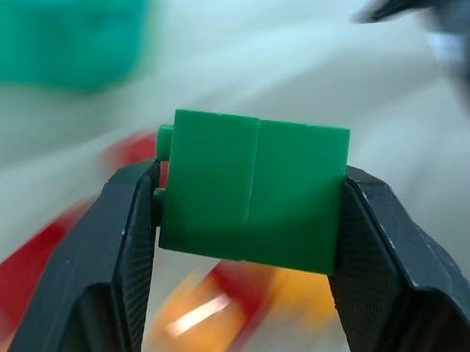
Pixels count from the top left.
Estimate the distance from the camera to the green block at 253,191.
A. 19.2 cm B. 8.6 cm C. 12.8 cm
B
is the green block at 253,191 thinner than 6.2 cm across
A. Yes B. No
A
